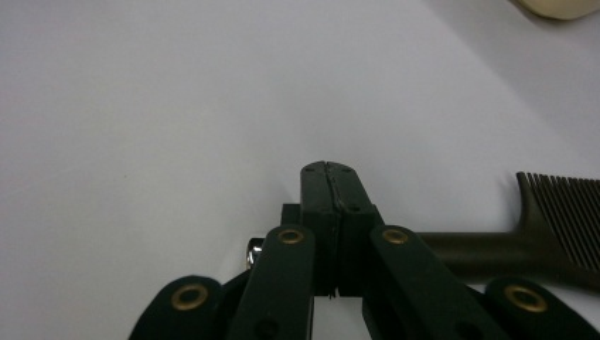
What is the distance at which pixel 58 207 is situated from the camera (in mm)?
121

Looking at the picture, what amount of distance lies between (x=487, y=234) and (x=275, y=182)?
7.9 centimetres

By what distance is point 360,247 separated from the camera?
0.076 metres

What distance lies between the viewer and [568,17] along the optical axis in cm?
16.9

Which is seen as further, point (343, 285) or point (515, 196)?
point (515, 196)

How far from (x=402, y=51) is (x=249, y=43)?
0.081 m

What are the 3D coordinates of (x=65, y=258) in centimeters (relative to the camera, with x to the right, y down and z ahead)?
(-8.7, 3.3, 11.4)

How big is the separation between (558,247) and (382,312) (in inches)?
2.74

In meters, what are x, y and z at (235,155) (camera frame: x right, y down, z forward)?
(-0.028, -0.006, 0.134)

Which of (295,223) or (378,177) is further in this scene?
(378,177)

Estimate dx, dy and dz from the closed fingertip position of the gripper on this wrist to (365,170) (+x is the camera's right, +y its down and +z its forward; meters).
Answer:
(0.020, -0.006, 0.022)

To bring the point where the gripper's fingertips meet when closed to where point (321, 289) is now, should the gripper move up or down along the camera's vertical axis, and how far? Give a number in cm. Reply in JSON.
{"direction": "down", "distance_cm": 2.5}

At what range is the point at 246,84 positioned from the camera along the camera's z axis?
0.150 meters

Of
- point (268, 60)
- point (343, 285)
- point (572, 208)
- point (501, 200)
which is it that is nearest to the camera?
point (343, 285)

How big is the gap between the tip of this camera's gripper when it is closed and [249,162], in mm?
38

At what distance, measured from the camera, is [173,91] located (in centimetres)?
14.6

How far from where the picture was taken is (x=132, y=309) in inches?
4.26

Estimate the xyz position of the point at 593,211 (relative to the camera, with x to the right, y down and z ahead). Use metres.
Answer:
(0.105, 0.015, 0.109)

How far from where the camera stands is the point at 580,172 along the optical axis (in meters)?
0.140

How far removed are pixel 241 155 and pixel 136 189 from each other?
0.147 ft

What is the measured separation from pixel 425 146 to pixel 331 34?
3.09 inches

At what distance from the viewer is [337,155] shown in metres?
0.137

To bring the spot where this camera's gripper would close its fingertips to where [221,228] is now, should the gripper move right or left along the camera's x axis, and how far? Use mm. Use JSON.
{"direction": "left", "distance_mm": 40}

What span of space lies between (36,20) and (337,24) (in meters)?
0.158

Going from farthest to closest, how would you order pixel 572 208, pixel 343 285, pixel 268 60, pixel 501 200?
pixel 268 60 → pixel 501 200 → pixel 572 208 → pixel 343 285

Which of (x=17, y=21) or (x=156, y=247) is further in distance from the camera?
(x=17, y=21)

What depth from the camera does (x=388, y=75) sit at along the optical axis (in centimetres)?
15.7
